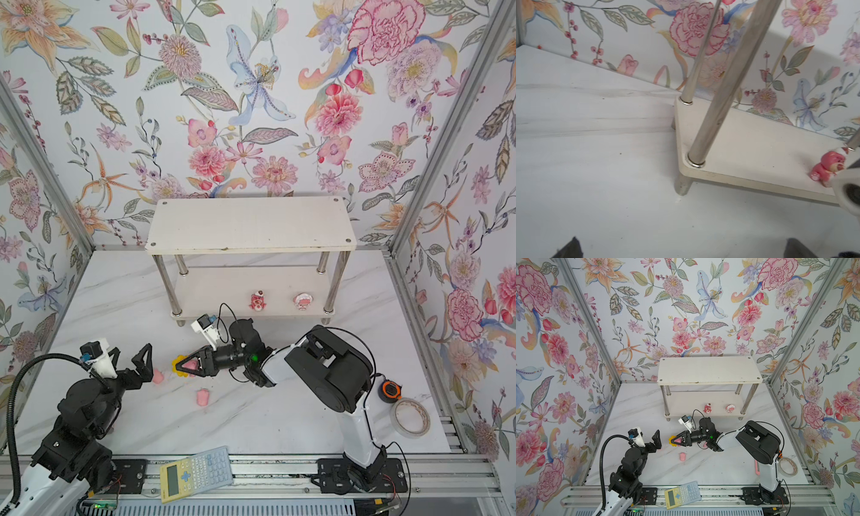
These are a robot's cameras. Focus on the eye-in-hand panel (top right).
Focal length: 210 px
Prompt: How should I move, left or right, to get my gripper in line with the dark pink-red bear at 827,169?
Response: right

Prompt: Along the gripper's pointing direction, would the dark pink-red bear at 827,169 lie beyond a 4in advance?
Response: yes

